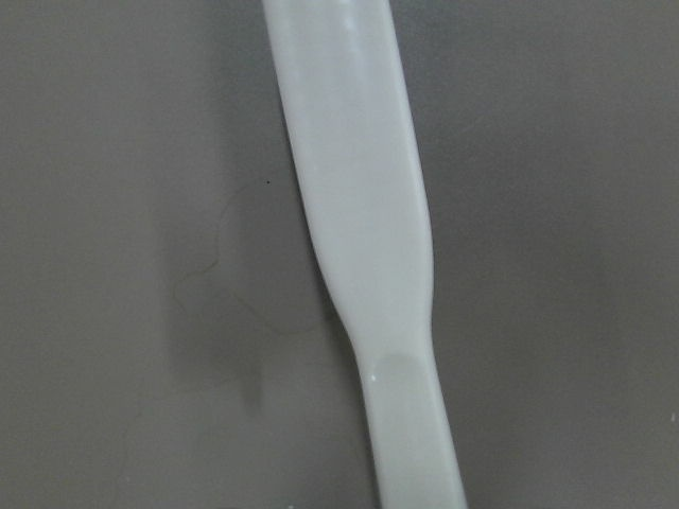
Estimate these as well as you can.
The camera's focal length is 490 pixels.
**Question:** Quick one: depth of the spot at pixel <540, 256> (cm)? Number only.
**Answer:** 20

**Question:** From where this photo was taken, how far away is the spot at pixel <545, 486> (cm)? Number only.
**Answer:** 20

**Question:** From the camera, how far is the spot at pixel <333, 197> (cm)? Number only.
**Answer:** 19

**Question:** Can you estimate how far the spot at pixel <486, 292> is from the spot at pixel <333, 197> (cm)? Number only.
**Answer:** 7

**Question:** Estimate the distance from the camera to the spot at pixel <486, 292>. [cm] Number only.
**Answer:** 20

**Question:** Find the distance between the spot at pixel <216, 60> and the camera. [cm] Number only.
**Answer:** 21

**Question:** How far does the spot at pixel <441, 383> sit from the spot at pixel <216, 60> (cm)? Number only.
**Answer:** 16

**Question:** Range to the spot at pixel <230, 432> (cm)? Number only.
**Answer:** 21

